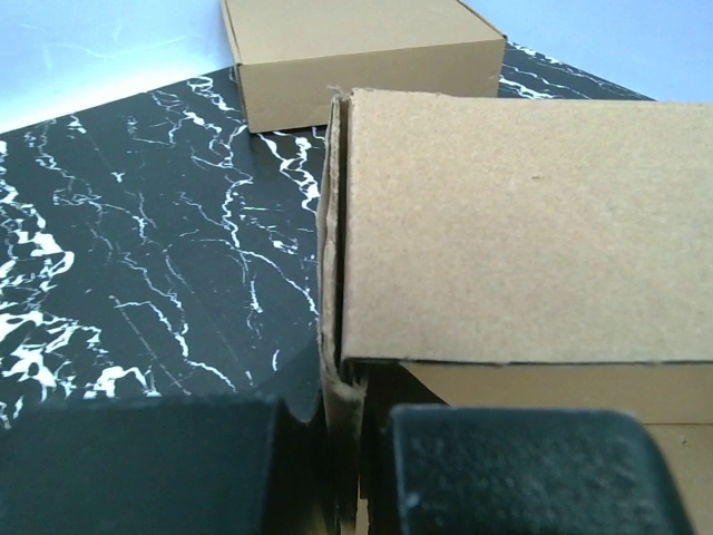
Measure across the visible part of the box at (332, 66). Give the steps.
Actual size ≈ 25.4 cm
Endpoints: (237, 66), (500, 66)
Size in the image = 500 − 237 = 263 px
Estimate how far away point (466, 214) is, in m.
0.066
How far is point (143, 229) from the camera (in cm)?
32.1
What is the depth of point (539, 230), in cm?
6.5
